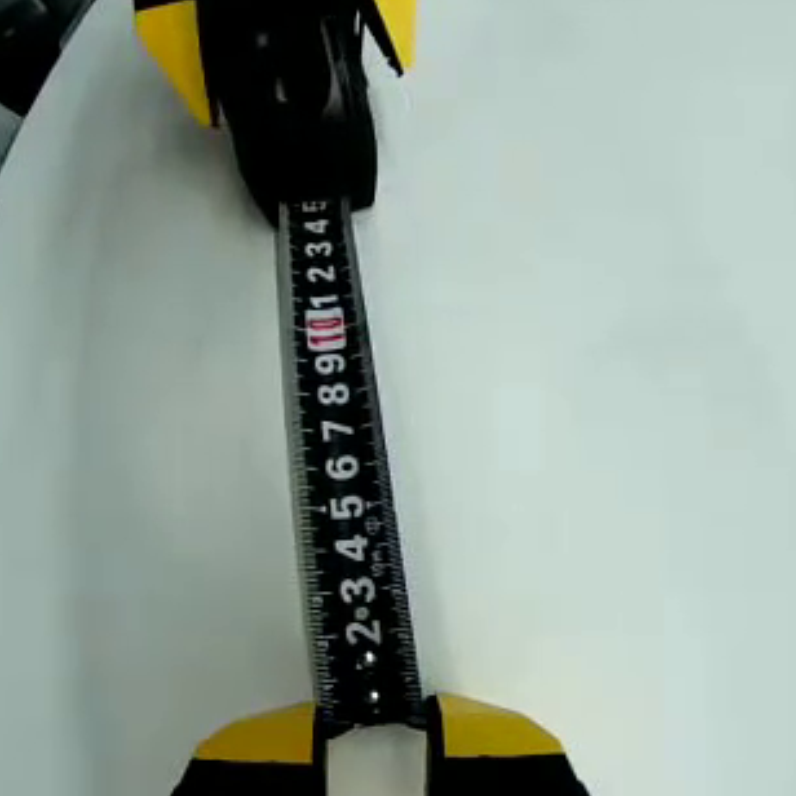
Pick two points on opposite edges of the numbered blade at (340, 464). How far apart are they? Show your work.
True size ≈ 2.3 cm
Endpoints: (292, 472), (387, 458)
Size in the image = √((387 - 292)² + (472 - 458)²) = 96 px
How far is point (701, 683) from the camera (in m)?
0.119
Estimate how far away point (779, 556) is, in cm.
12.7
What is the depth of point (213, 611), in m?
0.138
